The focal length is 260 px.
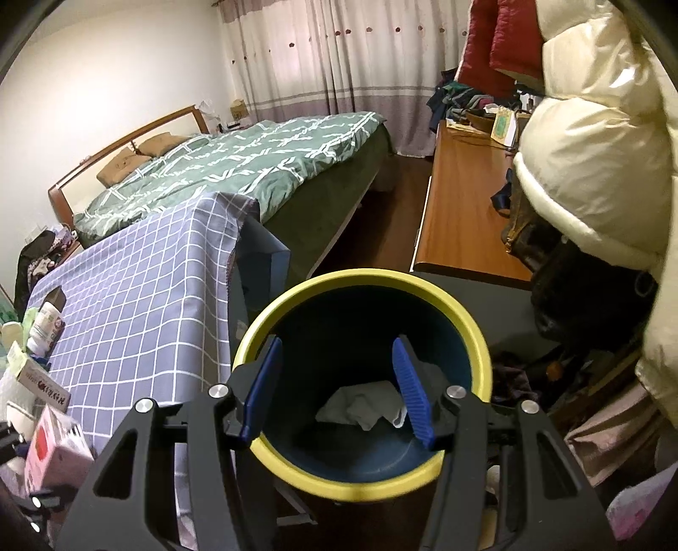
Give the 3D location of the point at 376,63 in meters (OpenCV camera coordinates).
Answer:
(0.402, -2.154, 1.952)

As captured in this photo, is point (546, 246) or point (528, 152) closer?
point (528, 152)

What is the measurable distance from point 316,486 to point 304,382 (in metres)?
0.196

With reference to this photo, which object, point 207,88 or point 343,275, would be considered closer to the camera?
point 343,275

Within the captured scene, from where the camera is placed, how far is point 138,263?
0.970 ft

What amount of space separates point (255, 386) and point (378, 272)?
227 millimetres

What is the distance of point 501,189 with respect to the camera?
2.168 feet

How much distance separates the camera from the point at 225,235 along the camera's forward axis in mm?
337

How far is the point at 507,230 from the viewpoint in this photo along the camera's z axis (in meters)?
0.491

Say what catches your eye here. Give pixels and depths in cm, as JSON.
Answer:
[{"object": "bed", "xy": [237, 165], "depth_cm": 111.6}, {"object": "crumpled white tissue", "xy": [360, 407], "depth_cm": 37.7}, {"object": "wooden desk", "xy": [462, 221], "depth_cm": 56.8}]

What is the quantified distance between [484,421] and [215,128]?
3.593 meters

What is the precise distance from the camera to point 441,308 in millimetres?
255

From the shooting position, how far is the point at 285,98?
8.252 ft

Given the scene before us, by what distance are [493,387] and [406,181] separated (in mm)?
1976

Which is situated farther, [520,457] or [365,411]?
[365,411]

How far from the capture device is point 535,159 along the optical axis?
18.6 cm

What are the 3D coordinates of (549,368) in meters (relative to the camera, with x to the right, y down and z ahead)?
(0.337, 0.144, 0.291)

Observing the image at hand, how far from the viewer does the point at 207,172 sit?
1173 mm
